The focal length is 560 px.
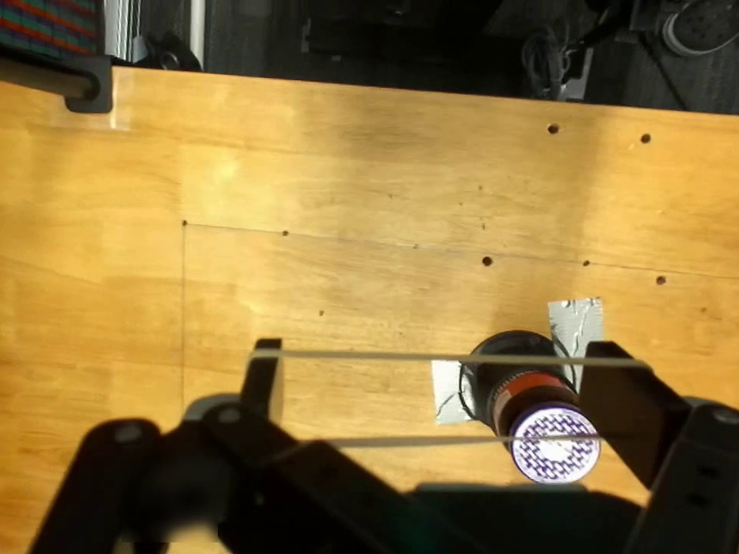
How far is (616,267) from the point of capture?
0.549 m

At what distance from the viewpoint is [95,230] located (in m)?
0.559

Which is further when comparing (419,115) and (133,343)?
(133,343)

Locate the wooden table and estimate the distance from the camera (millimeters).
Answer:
(87, 308), 573 millimeters

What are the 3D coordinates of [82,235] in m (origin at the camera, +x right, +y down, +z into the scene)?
(-0.294, -0.042, 0.560)

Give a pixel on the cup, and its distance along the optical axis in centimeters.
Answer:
[541,418], 42.9 centimeters

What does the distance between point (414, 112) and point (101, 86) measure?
30.1cm

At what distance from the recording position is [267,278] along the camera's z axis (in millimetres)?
562

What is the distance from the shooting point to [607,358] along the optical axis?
6.01 inches

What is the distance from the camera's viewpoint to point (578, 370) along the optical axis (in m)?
0.533

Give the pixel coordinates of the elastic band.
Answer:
[364, 356]

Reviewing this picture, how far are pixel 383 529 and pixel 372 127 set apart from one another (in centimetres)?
48.8

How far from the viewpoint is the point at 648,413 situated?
0.438 feet

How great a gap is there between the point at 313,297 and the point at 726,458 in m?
0.480

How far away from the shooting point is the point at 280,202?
1.797ft

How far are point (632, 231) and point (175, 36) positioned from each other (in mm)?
1220

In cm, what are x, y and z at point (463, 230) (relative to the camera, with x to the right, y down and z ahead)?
(8.8, -4.5, 54.7)

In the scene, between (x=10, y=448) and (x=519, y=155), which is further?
(x=10, y=448)

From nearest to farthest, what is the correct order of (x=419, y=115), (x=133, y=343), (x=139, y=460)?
(x=139, y=460) → (x=419, y=115) → (x=133, y=343)

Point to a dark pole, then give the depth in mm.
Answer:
(91, 85), 522 mm

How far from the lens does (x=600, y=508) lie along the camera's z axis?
9.4cm
